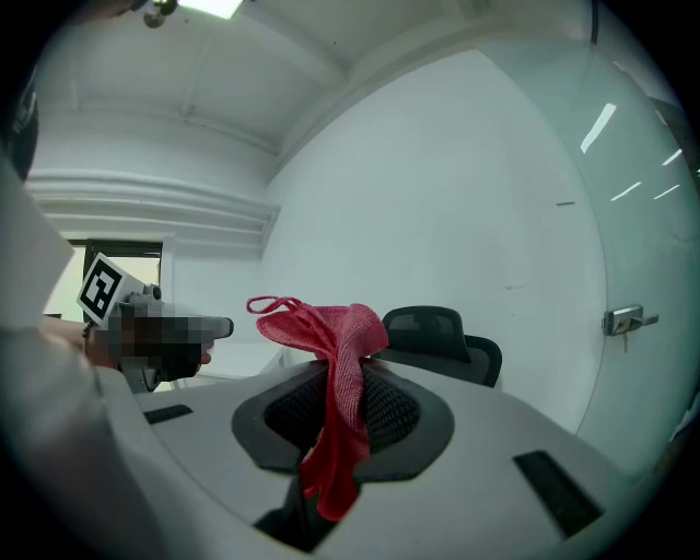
Q: Under 30 centimetres from the camera, the chair at <439, 334>? Reply YES or NO.
A: NO
Q: Any idea how far the chair at <439, 334> is from the spot at <331, 247>? Round it.
A: about 79 centimetres
Q: More than 300 centimetres between the camera and the spot at <252, 219>? Reply YES or NO.
A: NO
Q: Determine the distance from the spot at <282, 194> to the spot at <373, 247>. Round it.
A: about 126 centimetres
